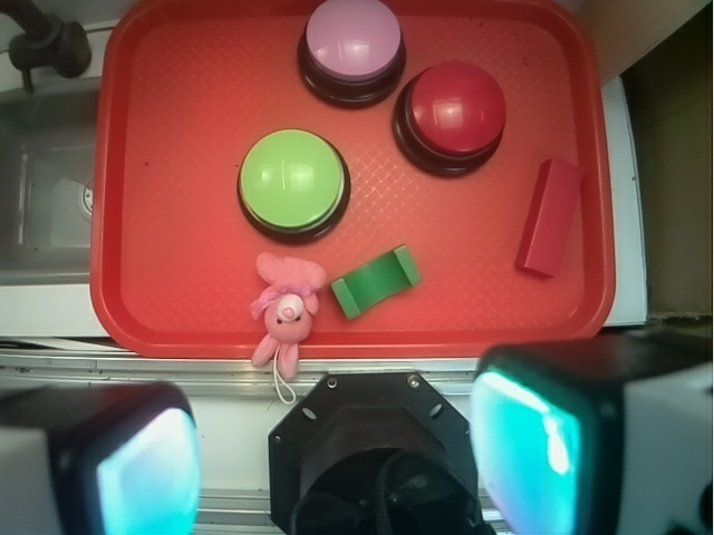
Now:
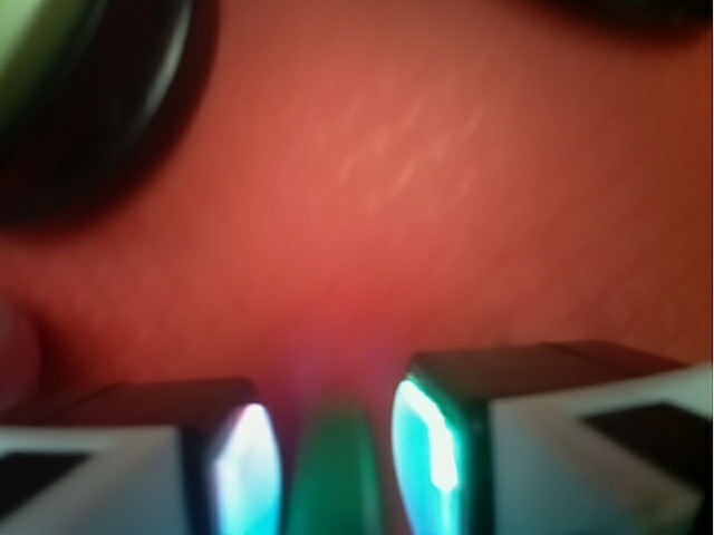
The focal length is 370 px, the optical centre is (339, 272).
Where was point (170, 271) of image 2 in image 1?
[349, 249]
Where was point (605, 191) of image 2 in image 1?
[451, 216]
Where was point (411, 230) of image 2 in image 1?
[407, 231]
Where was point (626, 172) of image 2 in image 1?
[456, 211]
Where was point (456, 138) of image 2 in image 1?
[415, 208]
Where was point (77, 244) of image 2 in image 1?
[320, 245]
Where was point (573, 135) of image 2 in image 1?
[442, 204]
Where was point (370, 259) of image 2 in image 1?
[399, 239]
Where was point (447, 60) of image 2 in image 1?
[410, 190]
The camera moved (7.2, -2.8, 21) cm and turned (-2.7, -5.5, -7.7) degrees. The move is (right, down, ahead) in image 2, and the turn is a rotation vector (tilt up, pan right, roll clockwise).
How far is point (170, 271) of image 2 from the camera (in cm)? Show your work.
Match in image 1: (349, 249)
Lens distortion: small
Corrected for the turn = (349, 249) rotated by (2.7, 5.5, 7.7) degrees = (389, 235)
Parallax in x = 389 - 170 = 219 px
Pixels from centre = 389 - 339 = 50 px
Depth = (focal length * move right - pixels from centre * move ahead) / parallax = (370 * 7.2 - 50 * 21) / 219 = (2664 - 1050) / 219 = 1614 / 219 = 7.4 cm
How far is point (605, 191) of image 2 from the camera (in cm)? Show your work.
Match in image 1: (451, 216)
Lens distortion: too large to triangulate
Depth by eye: about 6.5 cm
